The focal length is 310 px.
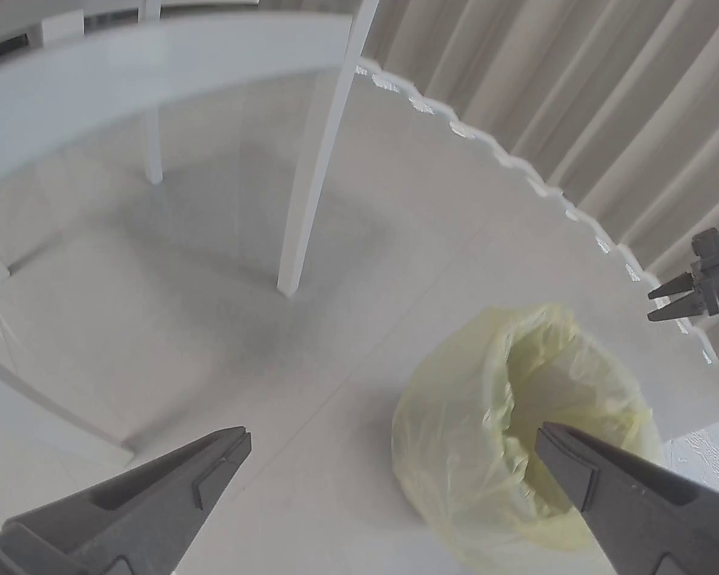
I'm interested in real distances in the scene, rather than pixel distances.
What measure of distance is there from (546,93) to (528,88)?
0.289 ft

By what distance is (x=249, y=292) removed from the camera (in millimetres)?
505

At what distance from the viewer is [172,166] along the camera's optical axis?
0.616m

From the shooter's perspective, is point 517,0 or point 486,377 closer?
point 486,377

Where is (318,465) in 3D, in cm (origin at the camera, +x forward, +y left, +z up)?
(38.7, 5.7, -23.8)

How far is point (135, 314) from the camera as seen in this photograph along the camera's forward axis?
0.425 metres

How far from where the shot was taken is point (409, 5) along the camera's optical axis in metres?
1.020

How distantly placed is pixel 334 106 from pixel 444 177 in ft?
2.361

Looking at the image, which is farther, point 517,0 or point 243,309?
point 517,0

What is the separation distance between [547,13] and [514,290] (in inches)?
41.34

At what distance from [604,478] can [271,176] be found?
74.1 cm

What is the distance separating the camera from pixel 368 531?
0.350 metres

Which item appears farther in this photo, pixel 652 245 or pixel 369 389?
pixel 652 245

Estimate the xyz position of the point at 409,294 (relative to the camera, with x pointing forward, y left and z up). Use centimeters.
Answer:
(59.9, -9.6, -1.3)

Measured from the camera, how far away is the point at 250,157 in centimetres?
70.2

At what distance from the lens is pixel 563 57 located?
82.3cm

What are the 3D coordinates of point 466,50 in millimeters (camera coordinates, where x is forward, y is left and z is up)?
(1034, -425, 969)

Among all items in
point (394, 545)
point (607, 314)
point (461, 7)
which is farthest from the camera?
point (461, 7)

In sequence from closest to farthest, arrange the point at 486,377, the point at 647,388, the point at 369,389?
the point at 486,377
the point at 369,389
the point at 647,388

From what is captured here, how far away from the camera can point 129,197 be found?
53.8 centimetres

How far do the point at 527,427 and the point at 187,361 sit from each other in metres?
0.480

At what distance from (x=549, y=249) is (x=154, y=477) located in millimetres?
1031

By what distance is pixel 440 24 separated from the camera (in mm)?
1026
